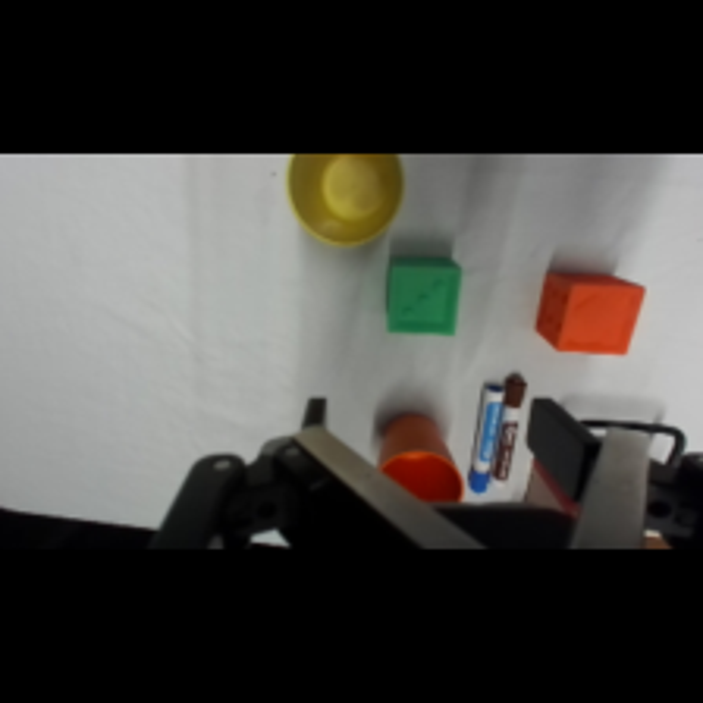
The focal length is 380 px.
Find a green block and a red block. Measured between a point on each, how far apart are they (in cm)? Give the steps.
Green block: at (422, 293), depth: about 30.4 cm
Red block: at (582, 312), depth: about 29.8 cm
Offset across the image: about 12.6 cm
Depth offset = 30.4 - 29.8 = 0.6 cm
Total distance = sqrt(offset across the image^2 + depth offset^2) = sqrt(12.6^2 + 0.6^2) = 12.6 cm
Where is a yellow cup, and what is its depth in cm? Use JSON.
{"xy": [340, 199], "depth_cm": 32.9}
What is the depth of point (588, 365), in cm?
36.5
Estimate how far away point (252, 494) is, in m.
0.099
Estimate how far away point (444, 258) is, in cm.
33.1
